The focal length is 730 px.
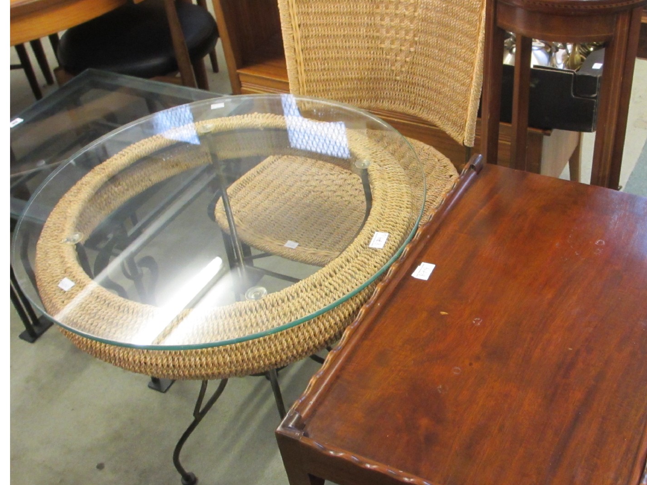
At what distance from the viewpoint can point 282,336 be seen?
47.2 inches

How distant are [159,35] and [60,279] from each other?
4.31 ft

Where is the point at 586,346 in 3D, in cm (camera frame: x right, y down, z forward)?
(37, 15, 100)

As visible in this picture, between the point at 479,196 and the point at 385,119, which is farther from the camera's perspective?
the point at 385,119

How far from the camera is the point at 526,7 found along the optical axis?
1.24 meters

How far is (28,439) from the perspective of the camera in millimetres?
1738

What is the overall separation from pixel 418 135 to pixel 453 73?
0.48 metres

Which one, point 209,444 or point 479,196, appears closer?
point 479,196

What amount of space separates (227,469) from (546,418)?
883mm

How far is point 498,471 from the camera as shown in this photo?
87cm

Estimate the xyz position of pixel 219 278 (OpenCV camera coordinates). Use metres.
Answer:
(-0.18, 0.06, 1.29)

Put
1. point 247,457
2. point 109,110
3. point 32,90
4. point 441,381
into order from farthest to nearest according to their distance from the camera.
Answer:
1. point 32,90
2. point 109,110
3. point 247,457
4. point 441,381

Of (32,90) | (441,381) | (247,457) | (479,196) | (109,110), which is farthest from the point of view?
(32,90)

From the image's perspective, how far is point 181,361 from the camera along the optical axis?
1.22 meters

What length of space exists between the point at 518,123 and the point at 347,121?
1.22 feet

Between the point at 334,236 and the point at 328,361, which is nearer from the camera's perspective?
the point at 328,361

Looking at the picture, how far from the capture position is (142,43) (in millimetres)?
2347

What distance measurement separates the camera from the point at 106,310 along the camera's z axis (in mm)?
1205

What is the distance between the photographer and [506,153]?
6.55 ft

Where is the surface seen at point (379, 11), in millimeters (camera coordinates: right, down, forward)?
(138, -569, 1804)

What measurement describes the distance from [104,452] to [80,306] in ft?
1.95

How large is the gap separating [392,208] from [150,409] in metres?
0.81

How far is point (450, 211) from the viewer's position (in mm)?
1273
